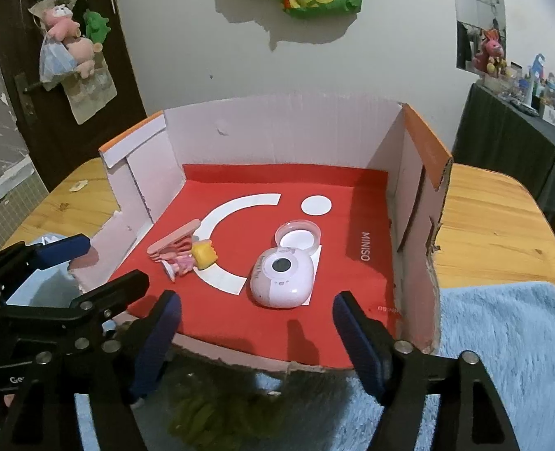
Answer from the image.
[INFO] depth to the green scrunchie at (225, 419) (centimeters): 10.7
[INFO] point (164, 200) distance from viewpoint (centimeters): 29.7
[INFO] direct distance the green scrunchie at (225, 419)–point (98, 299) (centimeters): 9.3
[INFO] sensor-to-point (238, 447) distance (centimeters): 9.7
